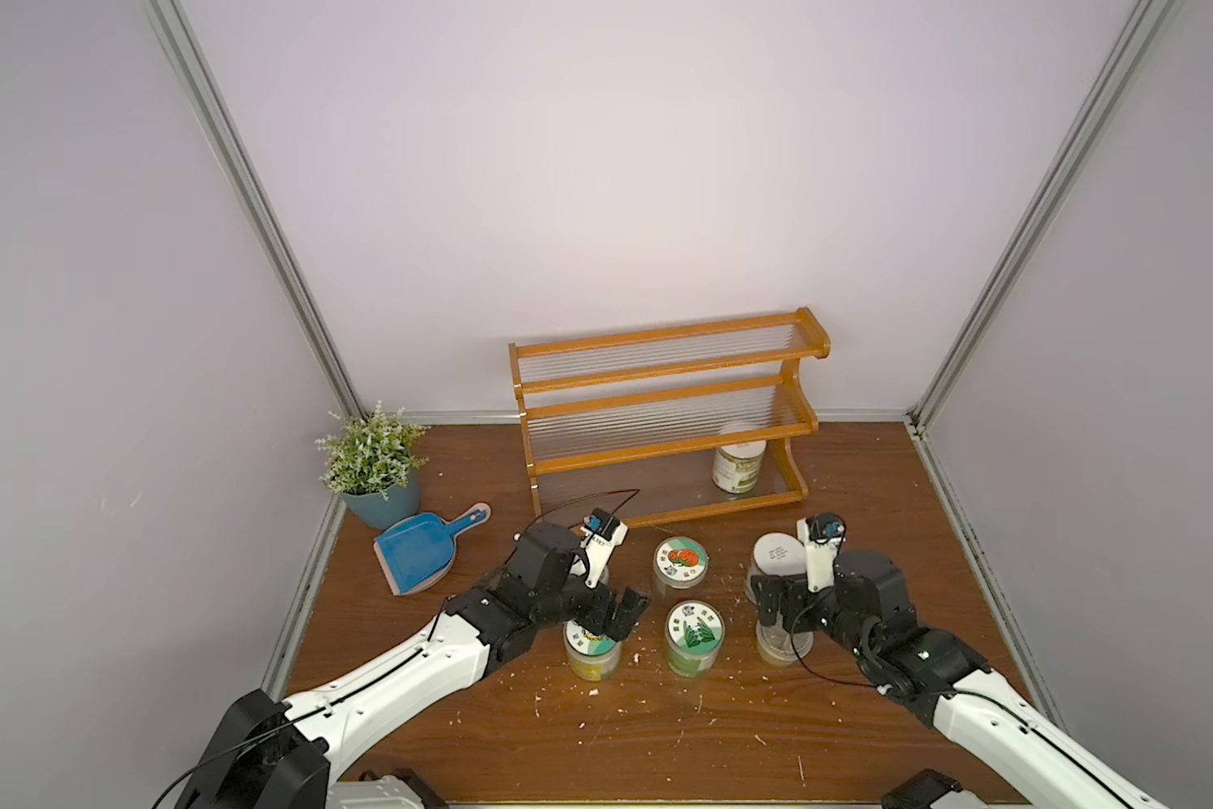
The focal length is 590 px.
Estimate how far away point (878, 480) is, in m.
1.134
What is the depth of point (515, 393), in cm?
86.6
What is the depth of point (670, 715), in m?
0.852
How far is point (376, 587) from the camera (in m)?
1.001
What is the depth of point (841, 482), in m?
1.123
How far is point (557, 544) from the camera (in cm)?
64.3
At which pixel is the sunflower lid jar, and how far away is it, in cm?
(590, 657), 82.7 cm
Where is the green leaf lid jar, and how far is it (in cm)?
(694, 630), 84.5 cm
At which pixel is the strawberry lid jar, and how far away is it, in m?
(679, 562), 0.916 m
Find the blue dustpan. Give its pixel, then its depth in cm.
(414, 551), 102.8 cm
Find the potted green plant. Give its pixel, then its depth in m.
(372, 460), 0.972 m
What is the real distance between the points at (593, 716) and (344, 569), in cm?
49.8
